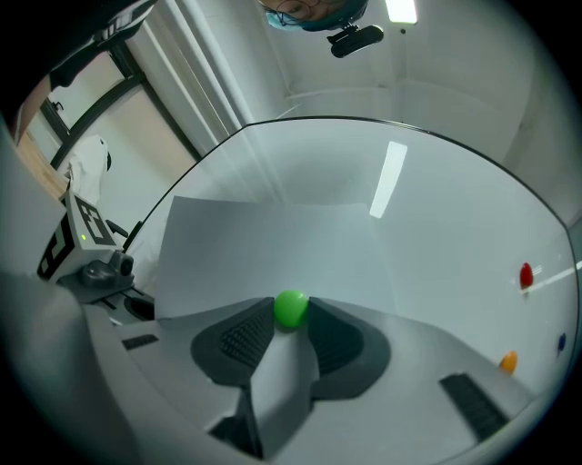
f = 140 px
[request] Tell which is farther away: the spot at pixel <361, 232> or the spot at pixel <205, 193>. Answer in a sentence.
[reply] The spot at pixel <205, 193> lies farther out.
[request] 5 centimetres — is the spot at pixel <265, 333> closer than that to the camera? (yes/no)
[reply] No.
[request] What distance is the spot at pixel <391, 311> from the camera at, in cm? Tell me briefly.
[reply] Around 10.0 centimetres.
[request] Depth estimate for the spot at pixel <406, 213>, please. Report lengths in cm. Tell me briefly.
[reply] Roughly 11.8 centimetres.
